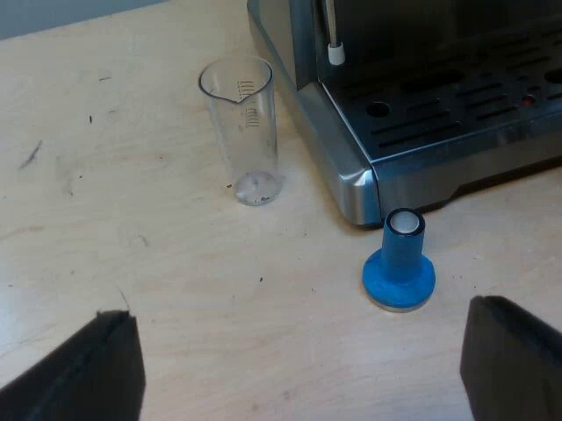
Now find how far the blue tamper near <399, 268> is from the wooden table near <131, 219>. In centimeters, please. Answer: The distance is about 23.1 centimeters.
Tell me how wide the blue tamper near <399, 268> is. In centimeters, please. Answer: I'd put it at 4.2 centimeters.
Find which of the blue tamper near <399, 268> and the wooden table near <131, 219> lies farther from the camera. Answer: The wooden table sits farther back.
